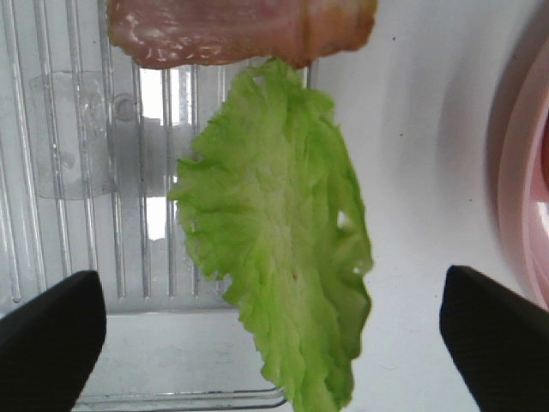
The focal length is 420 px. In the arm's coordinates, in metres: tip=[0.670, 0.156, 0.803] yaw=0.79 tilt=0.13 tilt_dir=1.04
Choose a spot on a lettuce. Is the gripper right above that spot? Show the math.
Lettuce: pixel (266, 193)
Spot straight below the gripper: (256, 230)
Error right in the image ~ 0.004 m
Error up in the image ~ 0.016 m
Image right, in the arm's axes = (cos(yaw), sin(yaw)) = (cos(0.79), sin(0.79)) = (0.704, 0.710)
Image up, in the arm's axes = (-sin(yaw), cos(yaw)) = (-0.710, 0.704)
Move = error right * image right + error up * image up = 0.004 * (0.704, 0.710) + 0.016 * (-0.710, 0.704) = (-0.009, 0.014) m
New position = tip + move = (0.670, 0.156) + (-0.009, 0.014) = (0.661, 0.170) m
Length of the move = sqrt((-0.009)**2 + 0.014**2) = 0.017 m
Lined up (within 0.02 m)? 0.017 < 0.02, so yes
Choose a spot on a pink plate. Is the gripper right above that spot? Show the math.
Pink plate: pixel (523, 192)
Spot straight below the gripper: (256, 230)
Error right in the image ~ 0.106 m
Error up in the image ~ 0.015 m
Image right, in the arm's axes = (cos(yaw), sin(yaw)) = (cos(0.79), sin(0.79)) = (0.704, 0.710)
Image up, in the arm's axes = (-sin(yaw), cos(yaw)) = (-0.710, 0.704)
Move = error right * image right + error up * image up = 0.106 * (0.704, 0.710) + 0.015 * (-0.710, 0.704) = (0.064, 0.086) m
New position = tip + move = (0.670, 0.156) + (0.064, 0.086) = (0.734, 0.242) m
Length of the move = sqrt(0.064**2 + 0.086**2) = 0.107 m
Lined up (within 0.02 m)? 0.107 >= 0.02, so no
